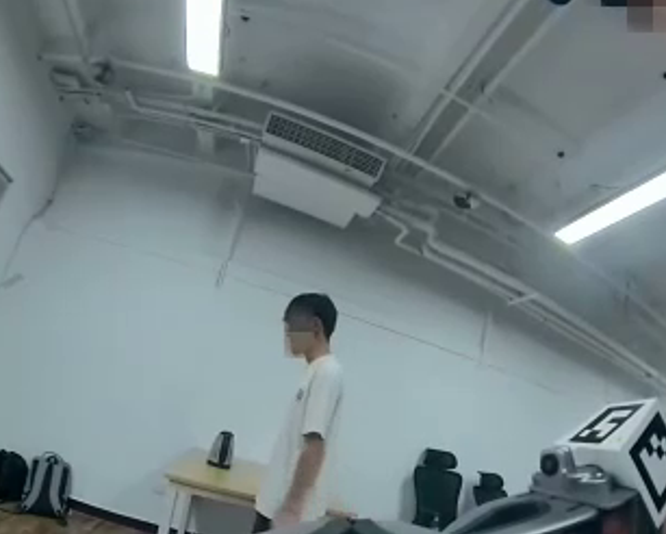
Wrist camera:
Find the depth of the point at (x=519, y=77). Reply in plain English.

2.13 metres, roughly.

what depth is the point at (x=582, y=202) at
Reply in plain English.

It's roughly 2.85 metres from the lens.

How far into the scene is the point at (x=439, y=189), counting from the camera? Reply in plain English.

Roughly 2.99 metres.

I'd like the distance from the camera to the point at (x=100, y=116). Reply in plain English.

Somewhere near 2.62 metres.

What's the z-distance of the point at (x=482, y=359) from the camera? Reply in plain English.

Roughly 3.09 metres.

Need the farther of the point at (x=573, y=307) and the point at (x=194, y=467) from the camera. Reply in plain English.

The point at (x=573, y=307) is deeper.

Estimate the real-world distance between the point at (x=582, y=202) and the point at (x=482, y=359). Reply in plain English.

approx 1.87 metres

